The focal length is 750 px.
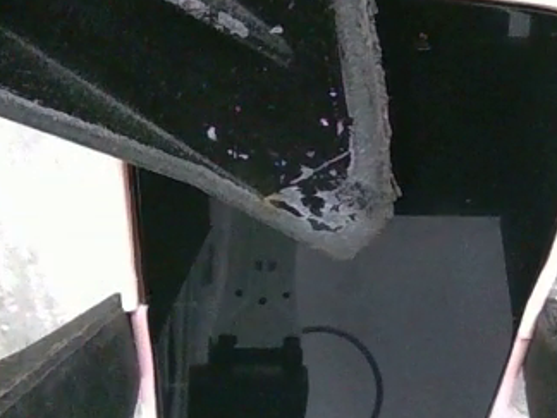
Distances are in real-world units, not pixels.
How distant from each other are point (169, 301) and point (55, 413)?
0.034 meters

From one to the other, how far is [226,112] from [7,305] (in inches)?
9.80

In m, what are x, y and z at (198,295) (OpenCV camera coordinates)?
(-0.014, 0.015, 0.136)

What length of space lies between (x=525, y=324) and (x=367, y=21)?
0.220 ft

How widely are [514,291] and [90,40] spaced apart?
0.079 meters

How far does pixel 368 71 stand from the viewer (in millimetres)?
96

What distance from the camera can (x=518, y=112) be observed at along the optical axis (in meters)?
0.105

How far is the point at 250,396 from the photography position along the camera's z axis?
153 mm

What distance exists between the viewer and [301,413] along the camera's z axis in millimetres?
155

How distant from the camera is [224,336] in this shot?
142 mm

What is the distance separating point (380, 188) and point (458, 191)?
1.5 centimetres

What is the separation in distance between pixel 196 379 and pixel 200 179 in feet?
0.192

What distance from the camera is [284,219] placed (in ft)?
0.367

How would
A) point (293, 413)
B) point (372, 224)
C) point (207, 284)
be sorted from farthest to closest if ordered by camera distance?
point (293, 413), point (207, 284), point (372, 224)

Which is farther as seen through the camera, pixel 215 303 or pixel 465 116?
pixel 215 303

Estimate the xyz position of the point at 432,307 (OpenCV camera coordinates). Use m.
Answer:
(0.028, 0.018, 0.131)

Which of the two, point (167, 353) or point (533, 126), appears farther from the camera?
point (167, 353)

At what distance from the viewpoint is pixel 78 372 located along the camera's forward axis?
0.378 ft

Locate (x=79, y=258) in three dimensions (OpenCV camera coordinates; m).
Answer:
(-0.081, 0.021, 0.320)

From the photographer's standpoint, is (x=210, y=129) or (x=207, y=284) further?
(x=207, y=284)

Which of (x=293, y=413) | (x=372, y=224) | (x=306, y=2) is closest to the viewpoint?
(x=306, y=2)

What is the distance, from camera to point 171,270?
0.436ft

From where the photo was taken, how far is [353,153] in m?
0.104
